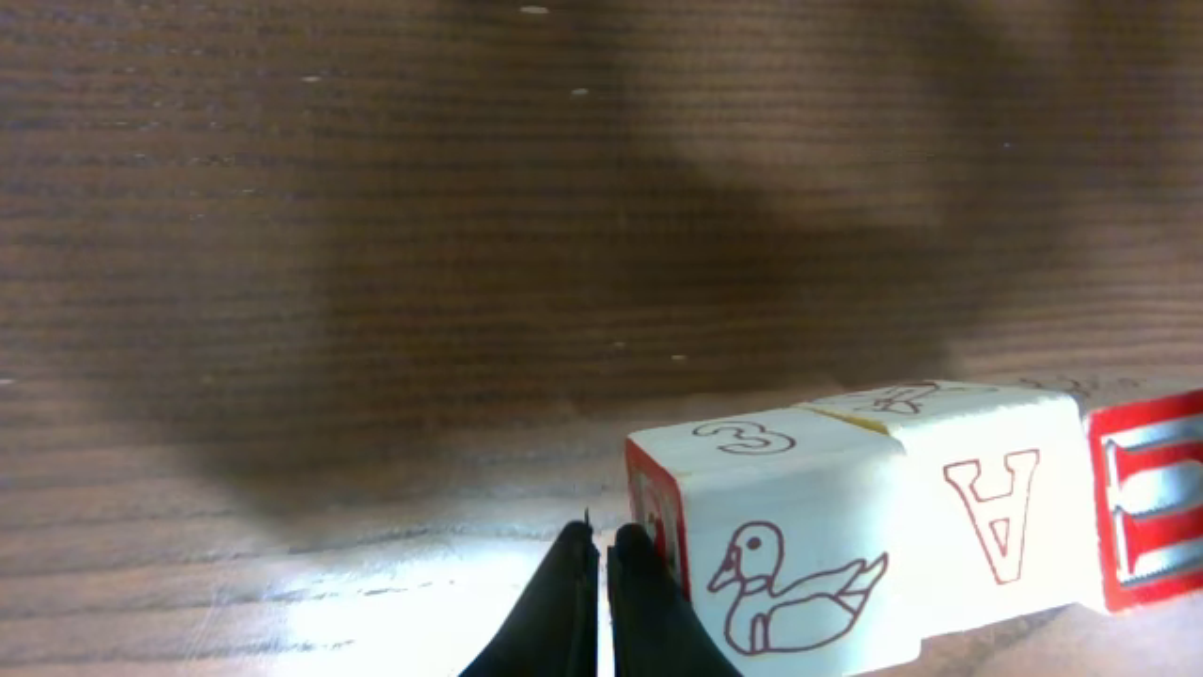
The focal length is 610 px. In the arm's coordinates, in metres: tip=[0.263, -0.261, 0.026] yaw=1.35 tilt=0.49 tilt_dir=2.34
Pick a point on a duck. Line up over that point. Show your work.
Duck: pixel (775, 551)
Spot straight below the gripper: (556, 490)
Gap right in the picture ≈ 0.018 m
Gap up in the picture ≈ 0.007 m, after correcting for the viewing angle (in raw pixels, the point is below the landing spot)
Picture right, in the arm's axes = (cos(yaw), sin(yaw)) = (cos(1.35), sin(1.35)) = (0.219, 0.976)
Picture up, in the arm's axes = (-sin(yaw), cos(yaw)) = (-0.976, 0.219)
Move = gap right × picture right + gap up × picture up = 0.018 × (0.219, 0.976) + 0.007 × (-0.976, 0.219) = (-0.003, 0.019) m
Target = tip + move = (0.263, -0.261) + (-0.003, 0.019) = (0.260, -0.242) m
Distance to move = √((-0.003)² + 0.019²) = 0.019 m
Lined up before moving (within 0.02 m)? 0.019 < 0.02, so yes
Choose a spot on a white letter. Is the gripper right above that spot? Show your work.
White letter: pixel (1149, 493)
Spot straight below the gripper: (556, 490)
Gap right in the picture ≈ 0.081 m
Gap up in the picture ≈ 0.011 m
Picture right, in the arm's axes = (cos(yaw), sin(yaw)) = (cos(1.35), sin(1.35)) = (0.219, 0.976)
Picture up, in the arm's axes = (-sin(yaw), cos(yaw)) = (-0.976, 0.219)
Move = gap right × picture right + gap up × picture up = 0.081 × (0.219, 0.976) + 0.011 × (-0.976, 0.219) = (0.007, 0.081) m
Target = tip + move = (0.263, -0.261) + (0.007, 0.081) = (0.270, -0.180) m
Distance to move = √(0.007² + 0.081²) = 0.081 m
Lined up (within 0.02 m)? 0.081 ≥ 0.02, so no
